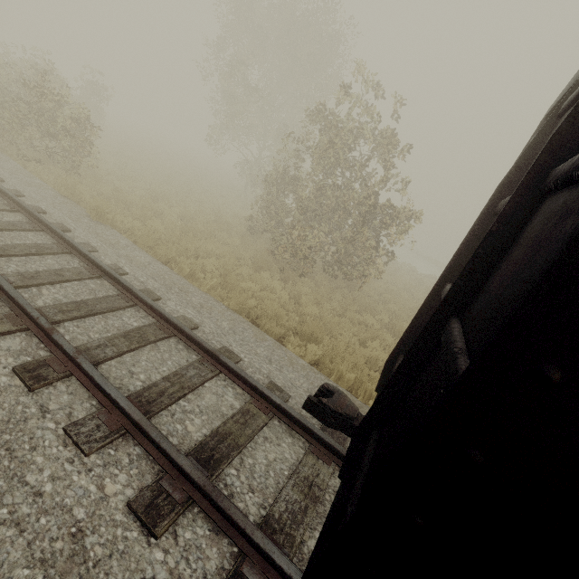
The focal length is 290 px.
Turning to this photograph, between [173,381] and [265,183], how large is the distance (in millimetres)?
11372

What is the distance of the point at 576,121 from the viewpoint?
1337 millimetres

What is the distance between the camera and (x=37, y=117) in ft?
34.3

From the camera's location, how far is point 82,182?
10.9m

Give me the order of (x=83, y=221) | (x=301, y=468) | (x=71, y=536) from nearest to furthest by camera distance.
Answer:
(x=71, y=536) < (x=301, y=468) < (x=83, y=221)

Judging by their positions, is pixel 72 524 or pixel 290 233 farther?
pixel 290 233

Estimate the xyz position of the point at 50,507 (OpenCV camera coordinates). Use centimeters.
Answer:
(-200, 182, 242)

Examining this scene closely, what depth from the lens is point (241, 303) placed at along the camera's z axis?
7203 millimetres

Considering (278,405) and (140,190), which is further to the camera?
(140,190)

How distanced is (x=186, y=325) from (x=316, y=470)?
10.3 ft

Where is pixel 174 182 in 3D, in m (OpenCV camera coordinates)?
(-7.20, -6.69, 18.06)

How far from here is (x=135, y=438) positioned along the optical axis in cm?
306

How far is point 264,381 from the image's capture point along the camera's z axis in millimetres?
4738

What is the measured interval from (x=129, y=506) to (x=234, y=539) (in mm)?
980

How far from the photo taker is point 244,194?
25109 millimetres

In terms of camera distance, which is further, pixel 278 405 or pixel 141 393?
pixel 278 405

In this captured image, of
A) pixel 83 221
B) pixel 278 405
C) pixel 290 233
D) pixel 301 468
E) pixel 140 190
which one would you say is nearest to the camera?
pixel 301 468

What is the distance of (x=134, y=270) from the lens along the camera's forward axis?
6289mm

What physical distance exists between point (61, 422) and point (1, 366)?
1.06 m

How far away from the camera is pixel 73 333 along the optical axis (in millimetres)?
4090

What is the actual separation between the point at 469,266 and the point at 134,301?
5184 millimetres

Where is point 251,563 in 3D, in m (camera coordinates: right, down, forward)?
(-0.33, 2.38, 2.51)

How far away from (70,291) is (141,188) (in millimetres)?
10906
